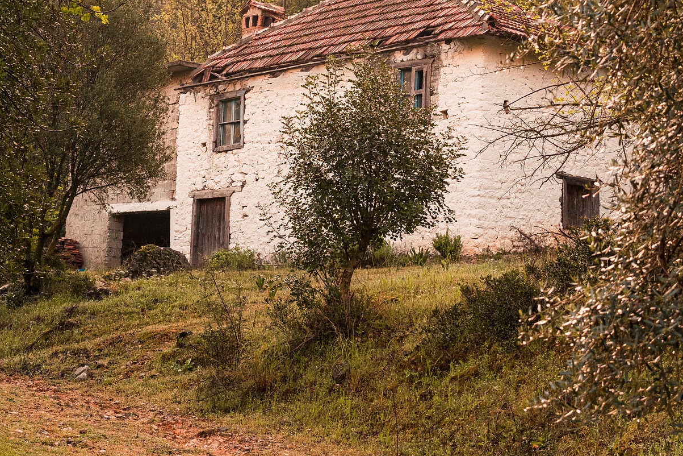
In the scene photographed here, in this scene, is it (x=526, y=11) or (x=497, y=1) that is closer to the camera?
(x=526, y=11)

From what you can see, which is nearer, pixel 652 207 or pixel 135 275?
pixel 652 207

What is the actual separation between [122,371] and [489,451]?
6545 millimetres

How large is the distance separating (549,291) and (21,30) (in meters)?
4.93

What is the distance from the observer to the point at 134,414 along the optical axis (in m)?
11.7

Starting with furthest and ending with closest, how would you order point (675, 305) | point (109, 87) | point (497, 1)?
point (109, 87), point (497, 1), point (675, 305)

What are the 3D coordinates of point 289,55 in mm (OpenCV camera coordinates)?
(-1344, -4432, 22099)

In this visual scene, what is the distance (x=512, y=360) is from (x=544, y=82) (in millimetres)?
10536

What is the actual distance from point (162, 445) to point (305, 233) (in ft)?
13.6

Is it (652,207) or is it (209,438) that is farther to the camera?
(209,438)

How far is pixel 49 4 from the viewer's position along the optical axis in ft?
26.1

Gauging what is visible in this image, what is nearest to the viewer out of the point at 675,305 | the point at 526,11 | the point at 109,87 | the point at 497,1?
the point at 675,305

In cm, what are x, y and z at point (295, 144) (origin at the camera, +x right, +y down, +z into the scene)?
(-72, -131, 1343)

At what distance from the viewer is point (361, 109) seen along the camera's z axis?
13014mm

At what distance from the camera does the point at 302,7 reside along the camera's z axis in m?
36.6

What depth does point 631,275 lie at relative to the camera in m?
4.83

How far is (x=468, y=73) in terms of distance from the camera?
19.0 m

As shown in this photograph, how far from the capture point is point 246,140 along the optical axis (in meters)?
22.6

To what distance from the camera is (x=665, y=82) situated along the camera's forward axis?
487cm

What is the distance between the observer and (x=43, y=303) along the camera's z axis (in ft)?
59.6

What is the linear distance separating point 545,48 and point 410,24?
14927 mm

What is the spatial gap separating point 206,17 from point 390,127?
2384cm

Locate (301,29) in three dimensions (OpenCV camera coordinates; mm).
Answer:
(-1101, -5402, 23442)
